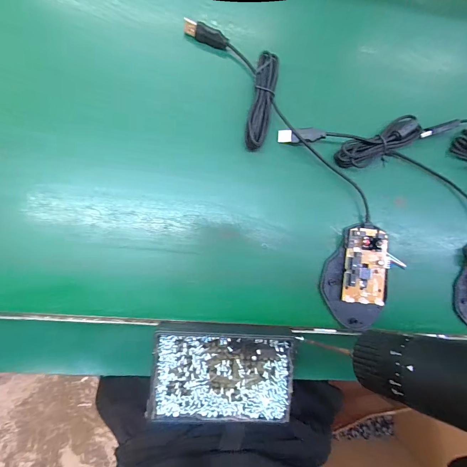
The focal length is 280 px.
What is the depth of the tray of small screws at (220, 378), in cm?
28.0
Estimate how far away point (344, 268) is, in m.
0.280
